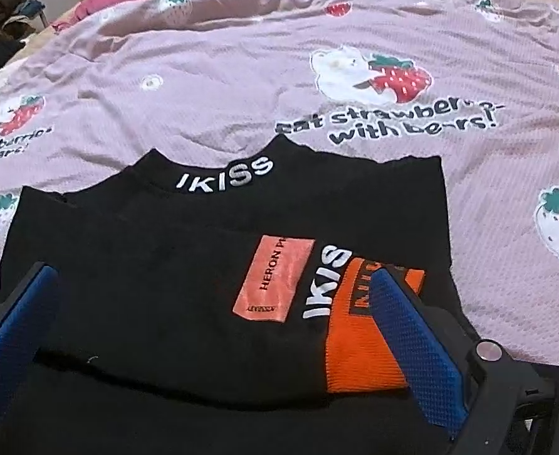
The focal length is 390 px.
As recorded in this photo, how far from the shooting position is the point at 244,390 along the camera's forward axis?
21.8 centimetres

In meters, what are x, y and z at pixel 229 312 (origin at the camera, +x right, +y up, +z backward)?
(-0.032, -0.058, -0.255)

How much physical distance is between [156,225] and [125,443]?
0.185 meters

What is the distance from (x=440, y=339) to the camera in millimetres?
85

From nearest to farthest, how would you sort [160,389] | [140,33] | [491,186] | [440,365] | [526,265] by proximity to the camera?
[440,365], [160,389], [526,265], [491,186], [140,33]

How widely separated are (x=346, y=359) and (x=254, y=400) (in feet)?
0.193

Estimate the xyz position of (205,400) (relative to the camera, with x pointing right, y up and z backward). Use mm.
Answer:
(-41, -108, -219)

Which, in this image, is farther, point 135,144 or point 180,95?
point 180,95

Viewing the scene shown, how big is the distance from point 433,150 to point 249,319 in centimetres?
22.6

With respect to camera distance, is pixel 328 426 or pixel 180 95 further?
pixel 180 95

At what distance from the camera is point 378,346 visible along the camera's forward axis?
21.6 centimetres

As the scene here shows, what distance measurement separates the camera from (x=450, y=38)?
18.50 inches

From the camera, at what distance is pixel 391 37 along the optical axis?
49.8 cm

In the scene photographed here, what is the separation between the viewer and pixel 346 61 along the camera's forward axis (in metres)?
0.470

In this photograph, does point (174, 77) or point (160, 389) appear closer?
point (160, 389)

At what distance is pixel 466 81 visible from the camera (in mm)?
396

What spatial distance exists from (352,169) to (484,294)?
0.510ft

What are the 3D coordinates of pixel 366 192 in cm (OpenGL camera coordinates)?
(7.0, 2.6, -30.2)

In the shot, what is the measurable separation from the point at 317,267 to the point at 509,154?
21.7cm

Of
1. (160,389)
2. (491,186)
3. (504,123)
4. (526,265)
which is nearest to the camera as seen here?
(160,389)

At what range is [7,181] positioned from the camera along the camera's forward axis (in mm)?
401

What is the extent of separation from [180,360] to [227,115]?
291mm

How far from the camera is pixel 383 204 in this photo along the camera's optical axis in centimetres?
28.9
